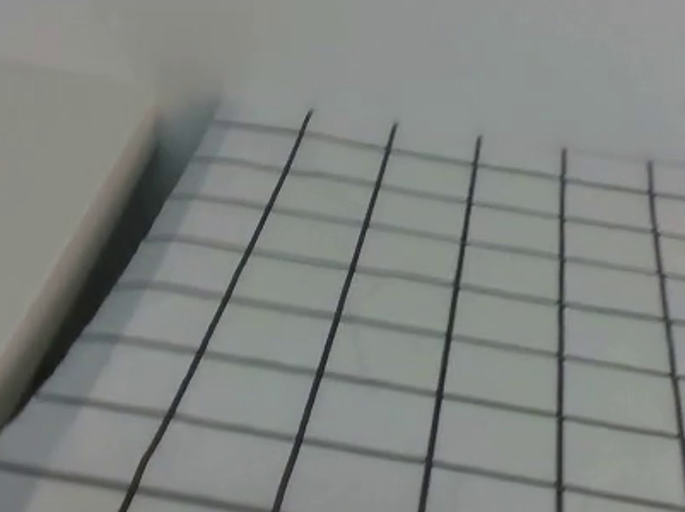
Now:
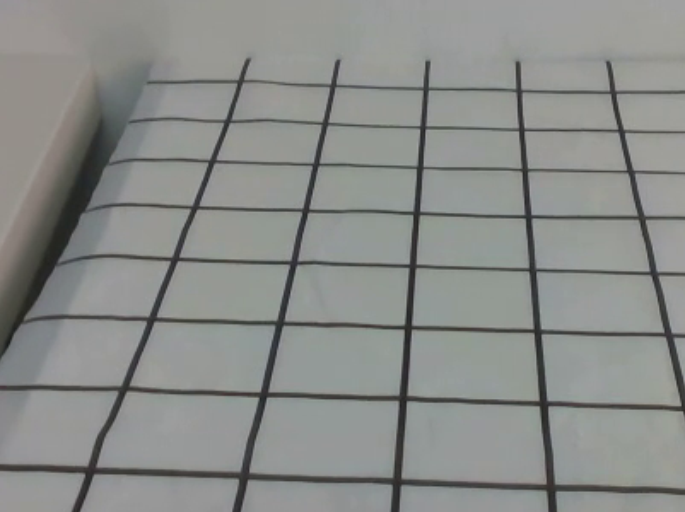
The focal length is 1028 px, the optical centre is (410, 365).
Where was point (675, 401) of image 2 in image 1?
[683, 503]
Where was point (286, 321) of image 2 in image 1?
[324, 373]
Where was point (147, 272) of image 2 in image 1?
[199, 307]
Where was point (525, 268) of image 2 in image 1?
[553, 353]
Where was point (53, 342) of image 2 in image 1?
[106, 362]
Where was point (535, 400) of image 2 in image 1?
[552, 482]
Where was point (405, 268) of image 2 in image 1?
[441, 338]
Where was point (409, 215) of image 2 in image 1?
[449, 286]
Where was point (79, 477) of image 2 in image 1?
[122, 492]
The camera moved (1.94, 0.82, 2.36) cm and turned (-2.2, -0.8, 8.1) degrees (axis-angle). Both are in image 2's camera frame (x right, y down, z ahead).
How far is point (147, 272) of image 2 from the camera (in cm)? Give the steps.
Match in image 1: (199, 307)
Lens distortion: small
Corrected for the turn = (199, 307) rotated by (2.2, 0.8, -8.1) degrees = (205, 297)
Parallax in x = 205 − 147 = 58 px
Pixels from centre = 205 − 410 = -205 px
Depth = (focal length × move right − pixels from centre × move ahead) ÷ parallax = (1028 × 1.94 − (-205) × 2.36) ÷ 58 = (1994.32 − (-483.8)) ÷ 58 = 2478.12 ÷ 58 = 42.7 cm
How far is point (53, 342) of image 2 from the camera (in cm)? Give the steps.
Match in image 1: (106, 362)
Lens distortion: small
Corrected for the turn = (106, 362) rotated by (2.2, 0.8, -8.1) degrees = (121, 364)
Parallax in x = 121 − 53 = 68 px
Pixels from centre = 121 − 410 = -289 px
Depth = (focal length × move right − pixels from centre × move ahead) ÷ parallax = (1028 × 1.94 − (-289) × 2.36) ÷ 68 = (1994.32 − (-682.04)) ÷ 68 = 2676.36 ÷ 68 = 39.4 cm
